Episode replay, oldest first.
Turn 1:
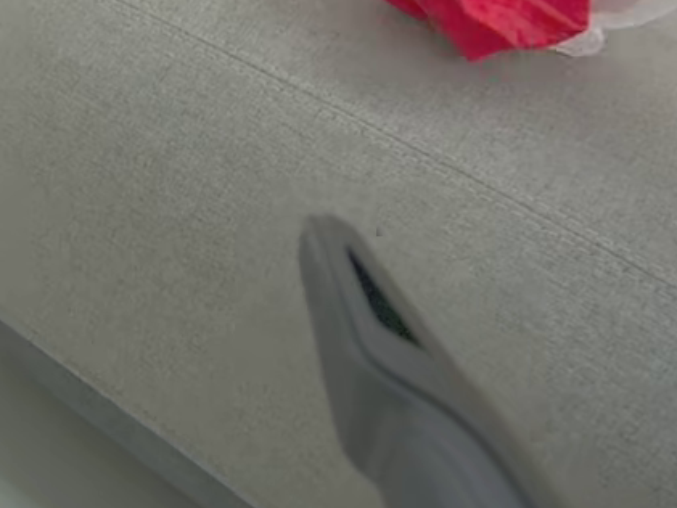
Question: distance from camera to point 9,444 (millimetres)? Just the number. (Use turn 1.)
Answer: 540

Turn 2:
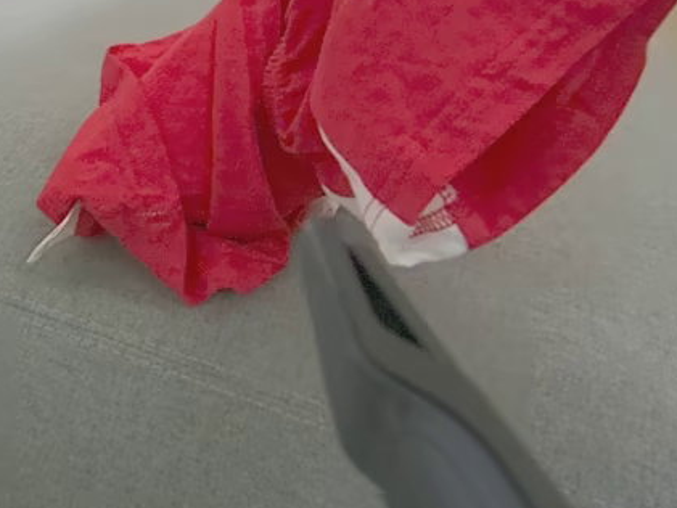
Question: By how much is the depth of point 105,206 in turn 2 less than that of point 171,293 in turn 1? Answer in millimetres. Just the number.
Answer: 58

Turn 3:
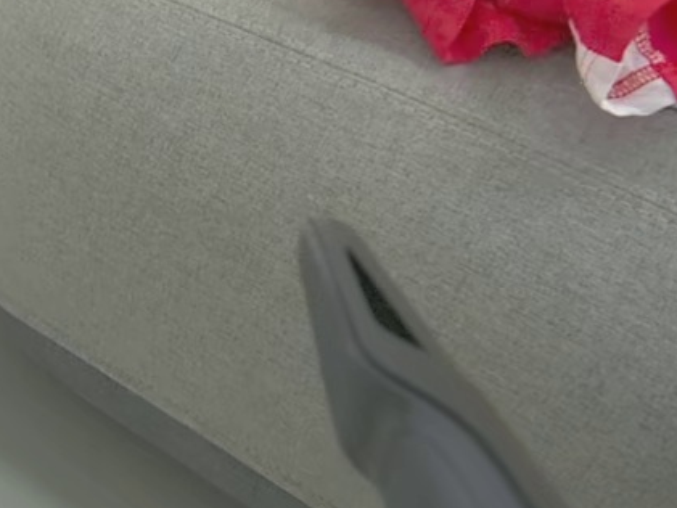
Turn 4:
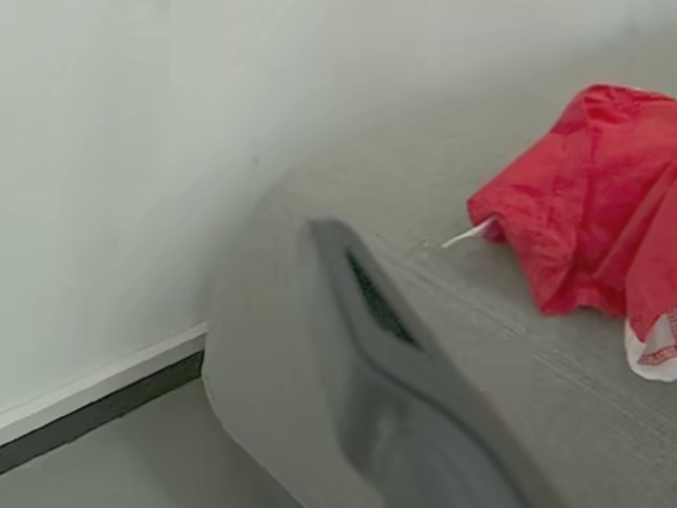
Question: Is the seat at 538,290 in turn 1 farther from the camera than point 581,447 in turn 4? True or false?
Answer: false

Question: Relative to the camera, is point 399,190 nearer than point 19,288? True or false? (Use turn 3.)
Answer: true

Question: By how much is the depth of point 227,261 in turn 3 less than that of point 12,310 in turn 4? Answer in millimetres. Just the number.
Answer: 267

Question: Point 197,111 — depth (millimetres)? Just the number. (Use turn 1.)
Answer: 369

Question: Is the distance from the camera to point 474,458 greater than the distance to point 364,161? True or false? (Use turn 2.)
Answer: false

